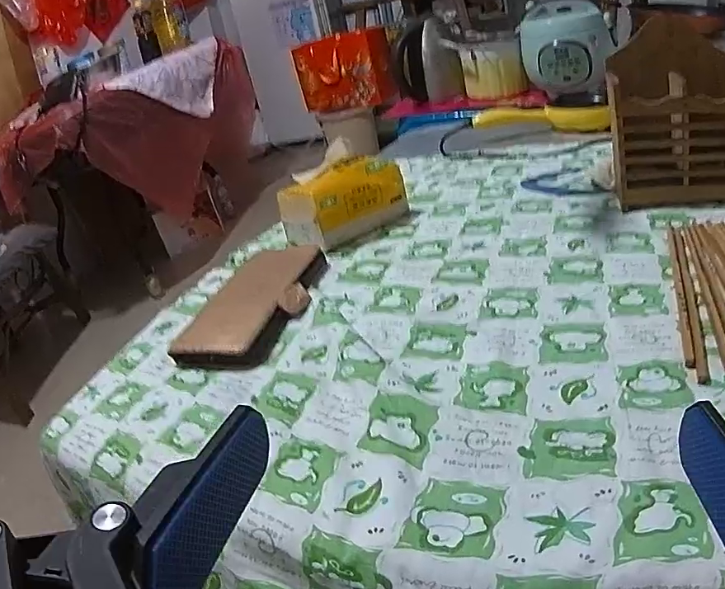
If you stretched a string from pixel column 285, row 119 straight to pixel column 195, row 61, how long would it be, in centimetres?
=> About 107.6 cm.
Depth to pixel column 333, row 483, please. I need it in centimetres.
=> Around 25.4 cm.
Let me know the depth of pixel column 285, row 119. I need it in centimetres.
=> 277.4 cm from the camera.
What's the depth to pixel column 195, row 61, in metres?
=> Looks like 1.726 m.
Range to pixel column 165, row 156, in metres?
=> Maybe 1.656 m.
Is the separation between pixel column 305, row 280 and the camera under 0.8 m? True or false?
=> true
